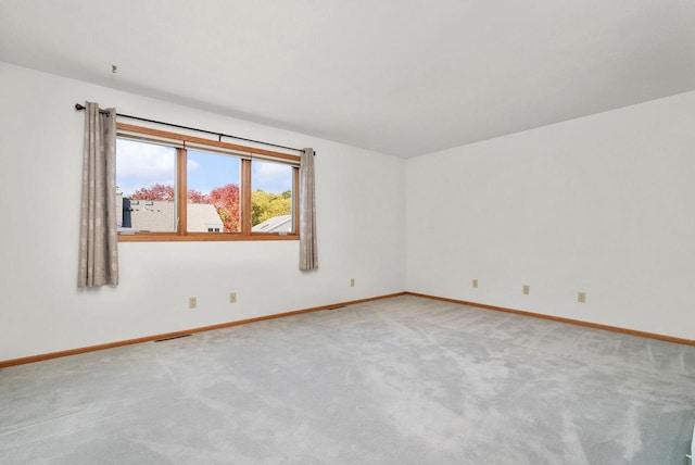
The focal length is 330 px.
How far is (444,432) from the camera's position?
1.70m

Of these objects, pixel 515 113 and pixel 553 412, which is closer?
pixel 553 412

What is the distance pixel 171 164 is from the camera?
3.40 meters

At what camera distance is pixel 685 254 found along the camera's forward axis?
312 cm

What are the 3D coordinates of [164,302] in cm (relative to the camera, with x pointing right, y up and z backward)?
(-183, -70, -327)

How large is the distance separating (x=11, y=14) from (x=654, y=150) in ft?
17.5

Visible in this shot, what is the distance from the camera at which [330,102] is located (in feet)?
10.9

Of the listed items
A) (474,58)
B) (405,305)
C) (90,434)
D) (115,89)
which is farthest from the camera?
(405,305)

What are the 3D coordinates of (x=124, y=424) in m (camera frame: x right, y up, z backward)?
(-1.21, -1.04, -1.77)

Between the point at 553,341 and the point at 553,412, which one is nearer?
the point at 553,412

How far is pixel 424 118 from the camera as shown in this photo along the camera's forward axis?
3.80 m

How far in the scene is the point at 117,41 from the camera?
2275mm

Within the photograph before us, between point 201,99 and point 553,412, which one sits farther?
point 201,99

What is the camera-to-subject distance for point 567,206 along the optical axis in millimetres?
3877

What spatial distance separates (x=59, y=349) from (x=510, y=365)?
3703 mm

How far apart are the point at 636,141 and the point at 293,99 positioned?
140 inches

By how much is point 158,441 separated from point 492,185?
15.0ft

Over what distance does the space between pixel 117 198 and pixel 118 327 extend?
121cm

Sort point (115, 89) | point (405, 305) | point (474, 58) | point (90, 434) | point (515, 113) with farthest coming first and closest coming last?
point (405, 305), point (515, 113), point (115, 89), point (474, 58), point (90, 434)

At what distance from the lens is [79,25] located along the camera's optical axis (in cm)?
211

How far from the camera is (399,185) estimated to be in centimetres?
567

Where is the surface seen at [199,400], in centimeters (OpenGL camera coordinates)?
(-92, -105, -203)

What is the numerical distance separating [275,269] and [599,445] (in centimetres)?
336
